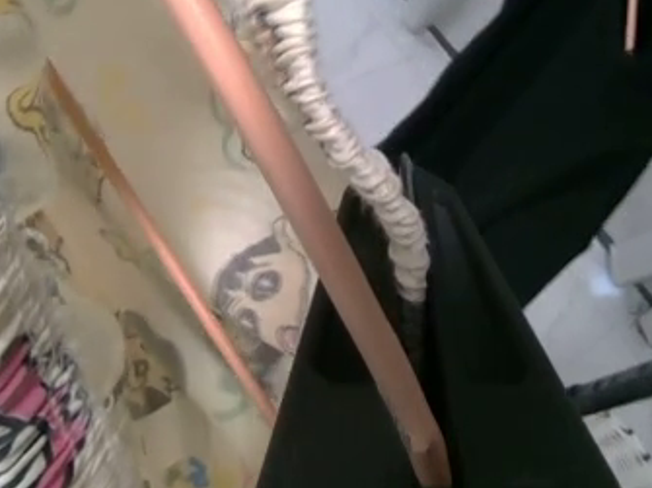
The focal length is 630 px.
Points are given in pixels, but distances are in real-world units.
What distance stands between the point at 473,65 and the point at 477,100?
0.176ft

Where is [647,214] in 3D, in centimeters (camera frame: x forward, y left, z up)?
(133.8, -69.6, 6.4)

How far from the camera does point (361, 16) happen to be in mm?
1579

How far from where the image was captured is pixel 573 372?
1.333 metres

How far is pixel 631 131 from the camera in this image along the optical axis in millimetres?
385

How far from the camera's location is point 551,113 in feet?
1.535

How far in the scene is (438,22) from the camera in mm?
1572

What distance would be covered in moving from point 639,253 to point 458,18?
0.715 meters

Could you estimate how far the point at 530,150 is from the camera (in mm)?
482

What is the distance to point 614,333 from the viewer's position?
1.393 m

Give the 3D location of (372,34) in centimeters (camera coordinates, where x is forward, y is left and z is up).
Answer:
(156.7, -12.0, 53.6)

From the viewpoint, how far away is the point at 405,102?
1.507 metres

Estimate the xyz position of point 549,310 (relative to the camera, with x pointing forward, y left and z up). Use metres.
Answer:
(1.372, -0.490, -0.142)

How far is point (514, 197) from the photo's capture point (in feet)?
1.580
